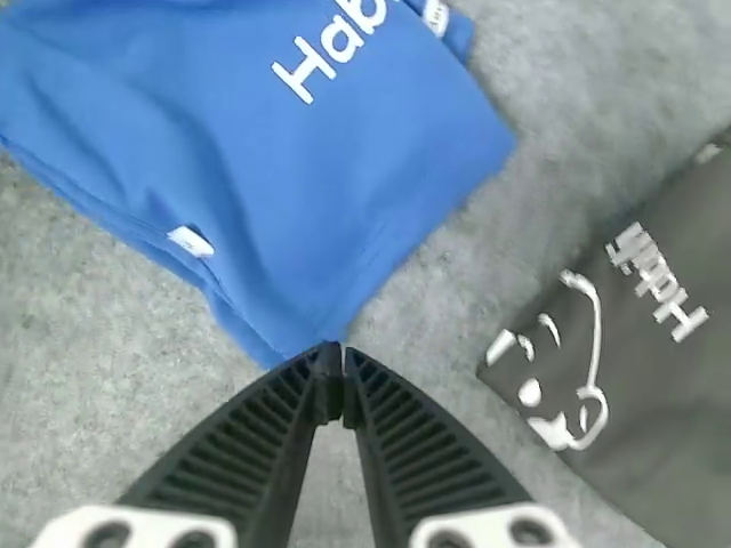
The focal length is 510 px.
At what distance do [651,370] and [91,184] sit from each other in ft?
0.842

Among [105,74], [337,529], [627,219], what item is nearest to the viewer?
[105,74]

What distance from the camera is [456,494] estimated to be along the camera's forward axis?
0.083 m

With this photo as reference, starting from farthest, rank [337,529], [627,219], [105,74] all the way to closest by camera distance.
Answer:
[337,529], [627,219], [105,74]

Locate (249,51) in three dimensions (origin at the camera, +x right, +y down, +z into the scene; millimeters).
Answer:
(-49, -86, 200)

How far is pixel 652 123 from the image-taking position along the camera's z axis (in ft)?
0.794

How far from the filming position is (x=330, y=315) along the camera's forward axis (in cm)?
22.7

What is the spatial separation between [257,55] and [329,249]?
0.265 ft

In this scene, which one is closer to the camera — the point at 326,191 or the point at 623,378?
the point at 326,191

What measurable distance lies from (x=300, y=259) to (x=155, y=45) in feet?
0.323

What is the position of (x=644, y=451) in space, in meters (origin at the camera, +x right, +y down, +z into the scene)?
(0.130, 0.086, 0.252)

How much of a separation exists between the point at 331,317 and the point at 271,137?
8.0cm

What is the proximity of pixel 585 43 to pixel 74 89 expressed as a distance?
0.213 m

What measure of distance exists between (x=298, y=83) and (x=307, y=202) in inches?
1.83

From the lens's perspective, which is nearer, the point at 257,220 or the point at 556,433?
the point at 257,220

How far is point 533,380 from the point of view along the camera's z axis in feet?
0.774

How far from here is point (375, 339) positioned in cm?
24.6

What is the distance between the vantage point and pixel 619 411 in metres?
0.249

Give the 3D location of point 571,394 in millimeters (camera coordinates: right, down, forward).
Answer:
(91, 56, 242)

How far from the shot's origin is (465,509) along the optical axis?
80 mm

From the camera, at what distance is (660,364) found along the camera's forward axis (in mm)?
247

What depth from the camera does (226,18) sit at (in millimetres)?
199

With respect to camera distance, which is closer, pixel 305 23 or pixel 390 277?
pixel 305 23
